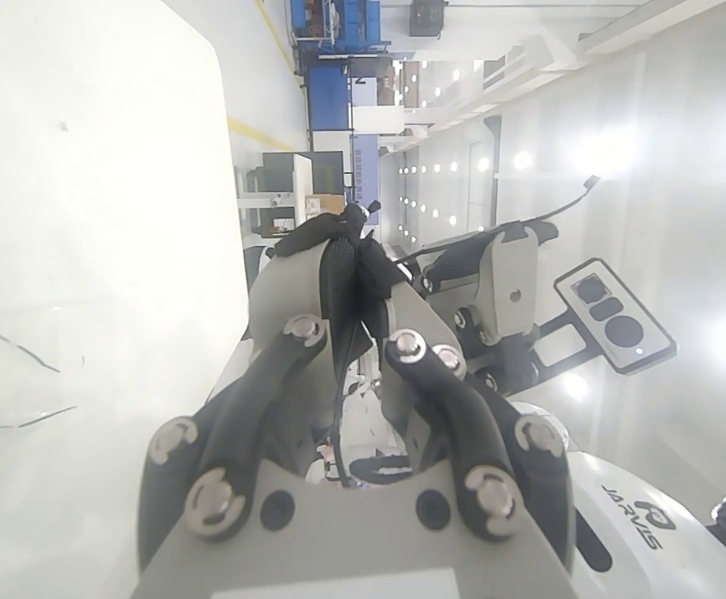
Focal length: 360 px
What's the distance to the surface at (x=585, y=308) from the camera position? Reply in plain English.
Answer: About 0.228m from the camera.
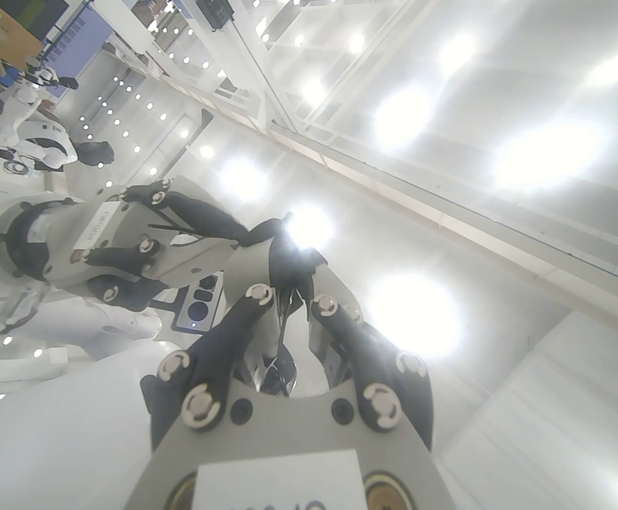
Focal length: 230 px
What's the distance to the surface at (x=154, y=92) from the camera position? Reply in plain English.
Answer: About 5.714m from the camera.
